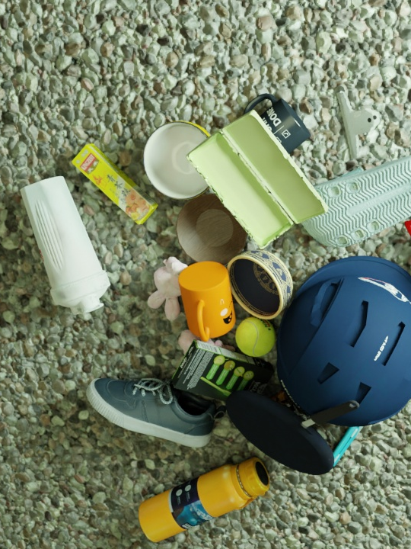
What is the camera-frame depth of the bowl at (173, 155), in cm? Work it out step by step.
Edge pixels: (177, 121), (177, 199)
Physical span across the line of sight ≈ 12.0 cm
Span in the image = 199 − 121 = 78 px
Focal length ≈ 700 px
Depth = focal length × physical span / span in the image = 700 × 12.0 / 78 = 107.7 cm
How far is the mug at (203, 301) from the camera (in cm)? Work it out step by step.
Edge pixels: (200, 261), (215, 338)
Physical span across the line of sight ≈ 12.2 cm
Span in the image = √((215 − 200)² + (338 − 261)²) = 78 px
Depth = focal length × physical span / span in the image = 700 × 12.2 / 78 = 109.5 cm
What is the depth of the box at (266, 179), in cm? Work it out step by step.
Edge pixels: (216, 131), (289, 228)
Physical span across the line of sight ≈ 17.8 cm
Span in the image = √((289 − 216)² + (228 − 131)²) = 121 px
Depth = focal length × physical span / span in the image = 700 × 17.8 / 121 = 103.0 cm
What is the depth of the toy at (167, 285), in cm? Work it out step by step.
Edge pixels: (179, 260), (166, 317)
Physical span across the line of sight ≈ 9.6 cm
Span in the image = √((179 − 166)² + (317 − 260)²) = 58 px
Depth = focal length × physical span / span in the image = 700 × 9.6 / 58 = 115.9 cm
